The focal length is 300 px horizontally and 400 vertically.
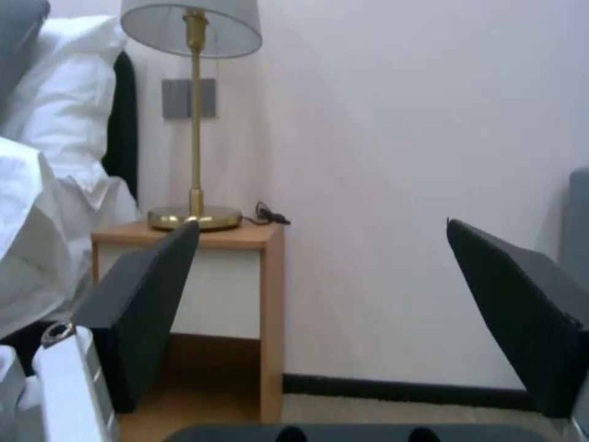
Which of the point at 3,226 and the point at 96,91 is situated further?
the point at 96,91

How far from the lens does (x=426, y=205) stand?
90.6 centimetres

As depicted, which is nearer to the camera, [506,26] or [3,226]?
[3,226]

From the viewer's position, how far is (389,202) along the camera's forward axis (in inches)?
36.06

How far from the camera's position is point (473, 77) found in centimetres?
86.2

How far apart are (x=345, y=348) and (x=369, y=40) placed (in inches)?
28.11

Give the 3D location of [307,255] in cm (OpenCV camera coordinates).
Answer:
(3.5, 7.7, 95.2)

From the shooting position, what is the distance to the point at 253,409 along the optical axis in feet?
2.584

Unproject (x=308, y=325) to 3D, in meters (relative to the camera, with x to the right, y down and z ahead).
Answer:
(0.038, 0.246, 0.970)

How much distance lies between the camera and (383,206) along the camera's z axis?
0.919 meters

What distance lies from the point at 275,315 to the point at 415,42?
705 millimetres

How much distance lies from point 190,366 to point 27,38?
77.2 centimetres

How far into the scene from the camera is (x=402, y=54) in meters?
0.877

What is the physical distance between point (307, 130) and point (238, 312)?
1.587ft

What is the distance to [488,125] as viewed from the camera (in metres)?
0.869

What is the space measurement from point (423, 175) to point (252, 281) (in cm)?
58.2

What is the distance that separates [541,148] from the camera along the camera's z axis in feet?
2.818

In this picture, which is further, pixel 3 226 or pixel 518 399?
pixel 518 399

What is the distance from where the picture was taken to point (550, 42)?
32.76 inches

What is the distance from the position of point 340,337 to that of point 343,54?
65.6 cm

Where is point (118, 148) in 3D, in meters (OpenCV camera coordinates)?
(-0.541, -0.170, 0.907)
